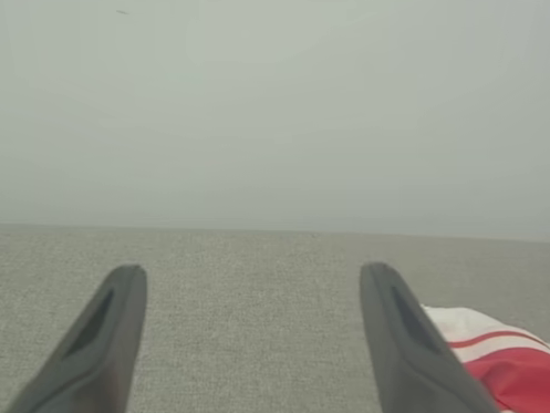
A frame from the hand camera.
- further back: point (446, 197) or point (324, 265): Point (446, 197).
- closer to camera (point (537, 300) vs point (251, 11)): Point (537, 300).
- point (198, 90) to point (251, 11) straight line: 3.9 in.
